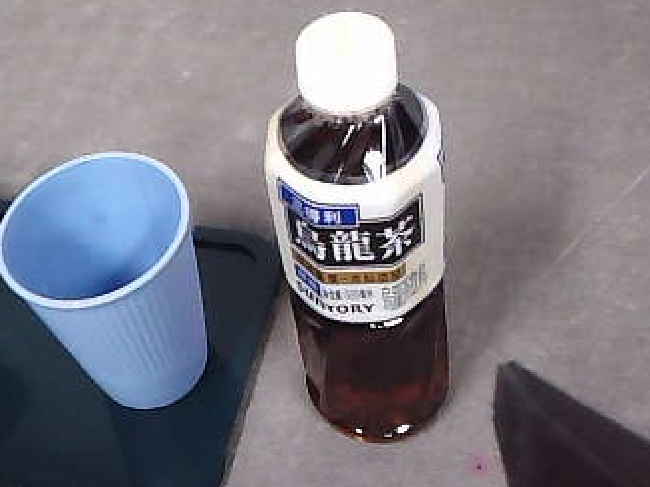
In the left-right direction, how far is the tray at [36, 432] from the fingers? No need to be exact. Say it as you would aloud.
Eighty-seven millimetres left.
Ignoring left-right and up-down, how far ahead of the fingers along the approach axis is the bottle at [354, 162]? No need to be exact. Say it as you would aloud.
One hundred sixty millimetres.
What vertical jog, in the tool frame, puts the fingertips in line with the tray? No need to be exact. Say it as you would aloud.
One hundred ninety-five millimetres down.
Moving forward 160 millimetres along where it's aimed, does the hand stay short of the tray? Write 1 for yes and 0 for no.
1
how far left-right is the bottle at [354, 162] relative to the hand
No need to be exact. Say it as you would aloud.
Forty-two millimetres right.
